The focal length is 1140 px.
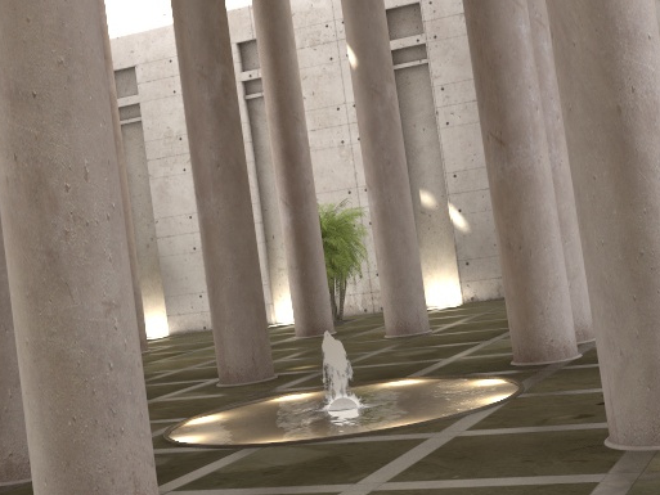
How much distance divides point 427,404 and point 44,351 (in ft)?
18.2

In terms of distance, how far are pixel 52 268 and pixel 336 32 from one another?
21.8 m

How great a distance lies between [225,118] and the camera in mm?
16297

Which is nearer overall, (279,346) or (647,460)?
(647,460)

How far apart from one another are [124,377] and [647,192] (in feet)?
12.9

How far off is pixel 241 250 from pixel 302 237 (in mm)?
7035

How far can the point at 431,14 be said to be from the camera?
27195 mm

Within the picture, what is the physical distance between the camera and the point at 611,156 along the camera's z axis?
8.28 metres

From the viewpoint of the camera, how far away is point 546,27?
15.8 meters

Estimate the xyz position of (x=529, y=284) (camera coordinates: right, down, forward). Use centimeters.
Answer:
(244, 45, 1401)

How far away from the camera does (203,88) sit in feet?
53.3

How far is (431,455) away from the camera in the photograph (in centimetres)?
918

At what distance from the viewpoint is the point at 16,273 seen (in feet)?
24.3

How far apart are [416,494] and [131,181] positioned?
80.1ft

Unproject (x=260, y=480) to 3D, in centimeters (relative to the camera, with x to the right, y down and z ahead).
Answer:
(-55, 184, 915)

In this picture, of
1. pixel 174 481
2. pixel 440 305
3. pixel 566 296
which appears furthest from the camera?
pixel 440 305

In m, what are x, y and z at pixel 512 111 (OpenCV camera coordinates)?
(2.25, -1.68, 13.99)

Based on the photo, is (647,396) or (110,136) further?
(647,396)

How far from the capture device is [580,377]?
12.4 metres

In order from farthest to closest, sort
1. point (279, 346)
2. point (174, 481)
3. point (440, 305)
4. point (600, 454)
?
point (440, 305) > point (279, 346) > point (174, 481) > point (600, 454)

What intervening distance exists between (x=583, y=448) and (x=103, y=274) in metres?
3.84

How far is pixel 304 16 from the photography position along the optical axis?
93.9ft

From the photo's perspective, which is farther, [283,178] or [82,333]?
[283,178]
